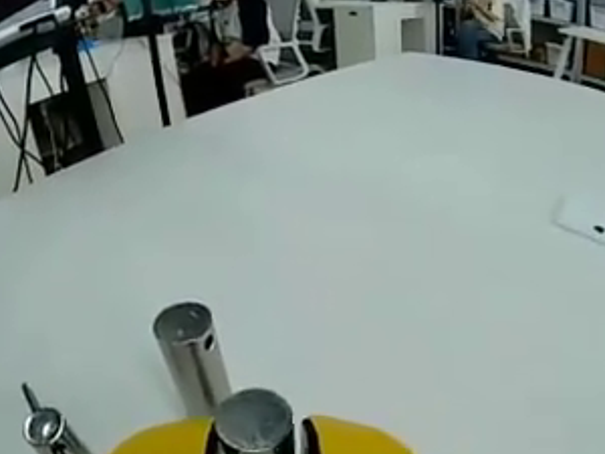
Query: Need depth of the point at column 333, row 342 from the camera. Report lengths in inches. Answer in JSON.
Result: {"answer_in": 8.0}
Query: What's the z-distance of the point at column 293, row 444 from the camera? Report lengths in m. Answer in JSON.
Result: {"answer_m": 0.103}
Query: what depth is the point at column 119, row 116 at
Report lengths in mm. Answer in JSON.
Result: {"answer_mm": 1816}
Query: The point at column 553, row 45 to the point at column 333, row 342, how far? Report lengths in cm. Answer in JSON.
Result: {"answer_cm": 490.4}
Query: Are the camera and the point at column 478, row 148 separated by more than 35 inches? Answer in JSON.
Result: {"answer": false}
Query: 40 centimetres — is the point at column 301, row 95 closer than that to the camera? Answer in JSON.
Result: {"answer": false}
